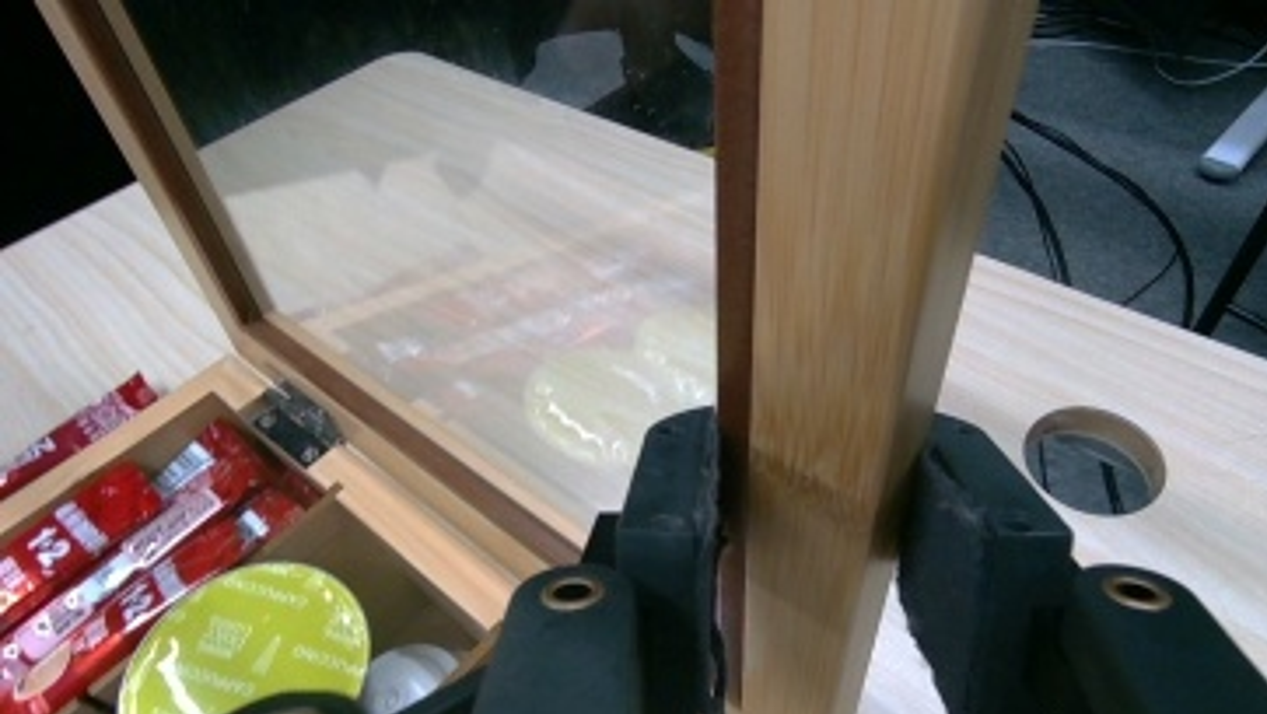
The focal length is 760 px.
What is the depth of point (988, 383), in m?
0.312
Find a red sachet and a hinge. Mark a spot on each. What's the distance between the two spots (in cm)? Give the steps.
Red sachet: pixel (43, 684), depth ≈ 17.6 cm
Hinge: pixel (295, 425), depth ≈ 22.7 cm
Offset across the image ≈ 6.6 cm
Depth offset = 22.7 - 17.6 = 5.1 cm
Straight-line distance = √(offset across the image² + depth offset²) = √(6.6² + 5.1²) = 8.3 cm
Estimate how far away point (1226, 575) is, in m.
0.251
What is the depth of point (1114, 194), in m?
1.393
